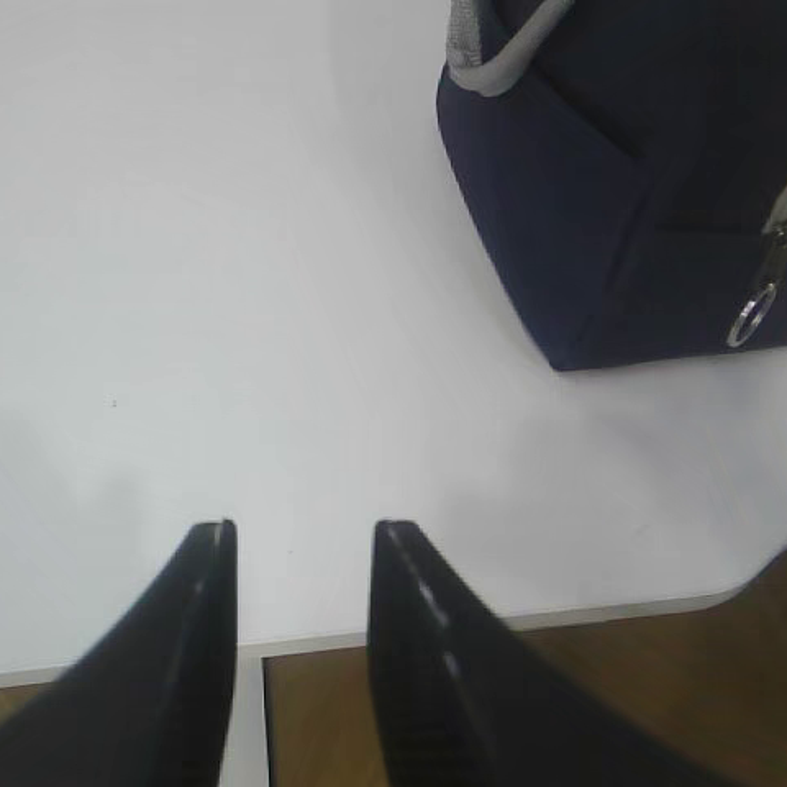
1. Estimate depth: the lunch bag @ [632, 182]. I need it in centimeters.
30.9 centimetres
2. In this camera frame, is the lunch bag @ [632, 182] above or below where the gripper is pointing, i.e. should it move up or down?
up
3. how much do we shift the wrist sideways to center the fingers on the lunch bag @ [632, 182]
I need it in centimeters.
right 12.7 centimetres
